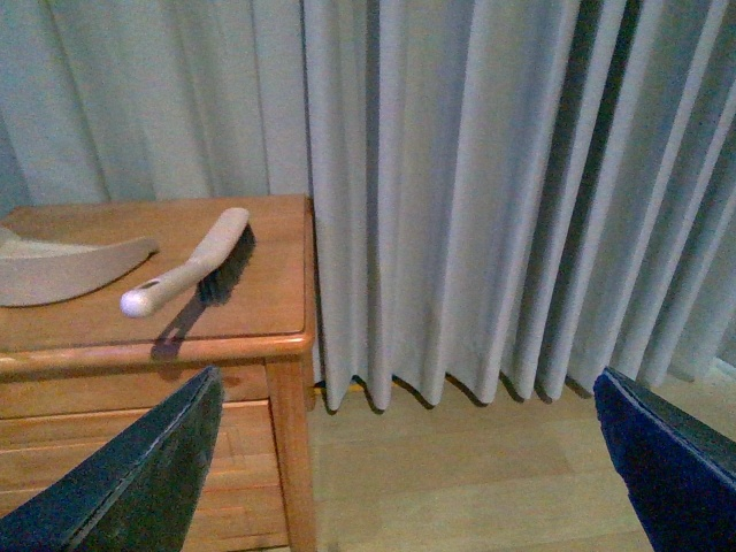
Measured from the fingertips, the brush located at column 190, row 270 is 0.38 metres away.
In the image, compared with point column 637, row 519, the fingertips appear higher.
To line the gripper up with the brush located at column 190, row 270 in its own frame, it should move 0.18 metres to the left and 0.14 metres down.
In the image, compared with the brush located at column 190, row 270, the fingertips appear lower.
